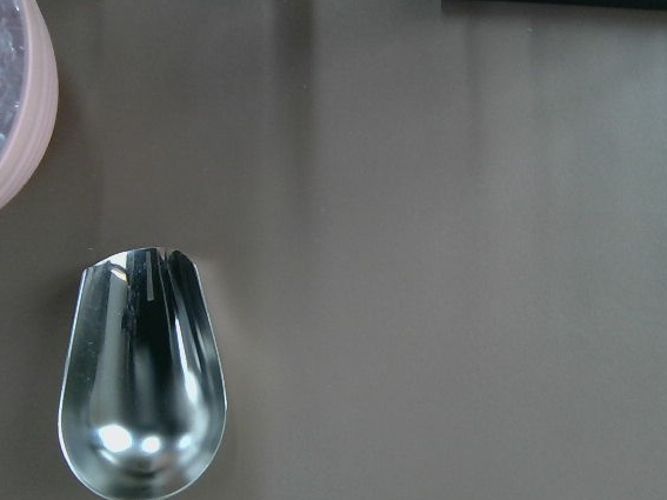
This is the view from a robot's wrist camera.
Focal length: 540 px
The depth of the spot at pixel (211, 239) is thirty-five centimetres.
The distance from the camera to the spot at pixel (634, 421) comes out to thirty-six centimetres.
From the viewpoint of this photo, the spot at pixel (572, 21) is thirty-six centimetres away.
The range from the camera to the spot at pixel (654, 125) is thirty-six centimetres.
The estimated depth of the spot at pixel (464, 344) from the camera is thirty-six centimetres.
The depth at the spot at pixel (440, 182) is thirty-six centimetres.
